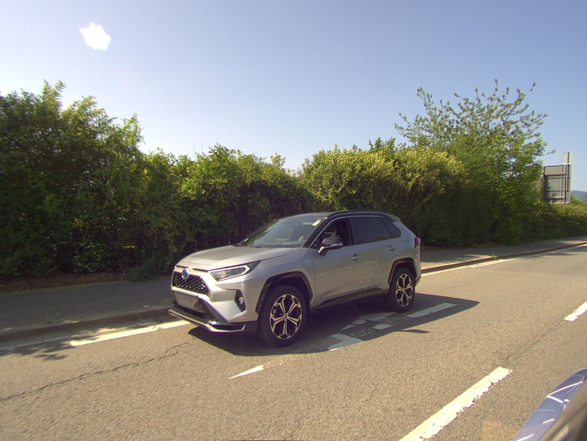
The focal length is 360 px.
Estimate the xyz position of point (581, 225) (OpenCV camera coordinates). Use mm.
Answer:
(28639, 465, 38677)

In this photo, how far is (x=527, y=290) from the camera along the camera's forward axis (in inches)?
332

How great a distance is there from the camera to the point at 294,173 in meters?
14.1

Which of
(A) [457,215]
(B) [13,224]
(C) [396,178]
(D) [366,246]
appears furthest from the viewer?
(A) [457,215]

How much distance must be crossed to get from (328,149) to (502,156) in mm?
11801

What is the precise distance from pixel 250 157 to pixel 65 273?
567 centimetres

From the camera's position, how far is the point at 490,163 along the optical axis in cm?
2121

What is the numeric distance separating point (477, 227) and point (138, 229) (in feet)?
61.9

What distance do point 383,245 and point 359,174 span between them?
7899 mm

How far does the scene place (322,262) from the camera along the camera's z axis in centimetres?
487

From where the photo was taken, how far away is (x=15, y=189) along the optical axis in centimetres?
670

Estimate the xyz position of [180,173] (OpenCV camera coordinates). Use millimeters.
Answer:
(-3136, -1257, 9895)

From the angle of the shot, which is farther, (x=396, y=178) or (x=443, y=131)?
(x=443, y=131)

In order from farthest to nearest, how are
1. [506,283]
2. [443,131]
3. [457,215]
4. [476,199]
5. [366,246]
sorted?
1. [443,131]
2. [476,199]
3. [457,215]
4. [506,283]
5. [366,246]

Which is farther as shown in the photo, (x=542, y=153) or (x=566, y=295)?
(x=542, y=153)

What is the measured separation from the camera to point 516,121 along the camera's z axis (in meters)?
21.4

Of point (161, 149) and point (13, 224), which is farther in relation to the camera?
point (161, 149)

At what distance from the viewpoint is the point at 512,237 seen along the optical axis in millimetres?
23649

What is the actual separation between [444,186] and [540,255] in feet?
18.4

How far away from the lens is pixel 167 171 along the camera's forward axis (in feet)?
31.8

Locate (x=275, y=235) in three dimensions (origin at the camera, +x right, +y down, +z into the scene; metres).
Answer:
(-0.31, 0.24, 6.27)

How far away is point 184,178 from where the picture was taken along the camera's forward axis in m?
9.12

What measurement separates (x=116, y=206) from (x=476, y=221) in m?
19.1
